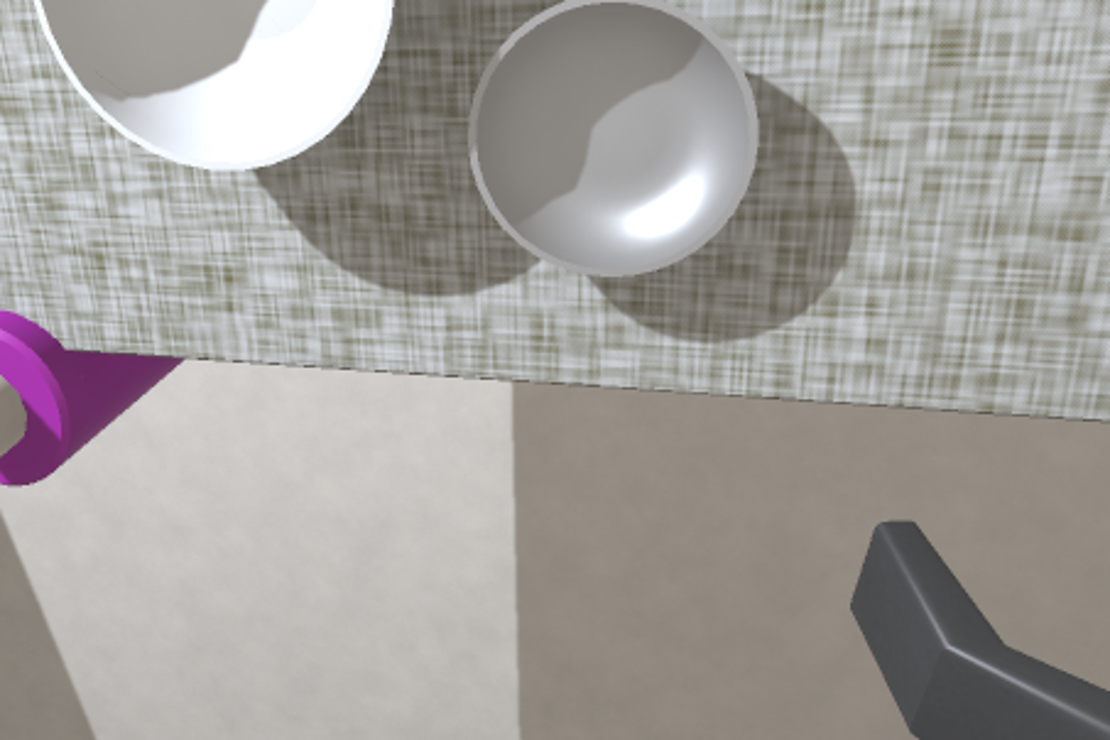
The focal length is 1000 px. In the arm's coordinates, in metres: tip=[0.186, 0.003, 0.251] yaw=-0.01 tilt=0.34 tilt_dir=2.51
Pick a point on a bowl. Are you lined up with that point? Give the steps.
Bowl: pixel (613, 135)
Where the gripper would land: (618, 124)
Offset right in the image ≈ -0.001 m
Offset up in the image ≈ -0.005 m
Image right, in the arm's axes = (cos(yaw), sin(yaw)) = (cos(-0.01), sin(-0.01)) = (1.000, -0.010)
Image up, in the arm's axes = (-sin(yaw), cos(yaw)) = (0.010, 1.000)
Move = offset right · image right + offset up · image up = -0.001 · (1.000, -0.010) + (-0.005) · (0.010, 1.000) = (-0.001, -0.005) m
Goal = tip + move = (0.186, 0.003) + (-0.001, -0.005) = (0.185, -0.002) m
Distance to move = √((-0.001)² + (-0.005)²) = 0.005 m
Lined up (within 0.02 m)? 0.005 < 0.02, so yes
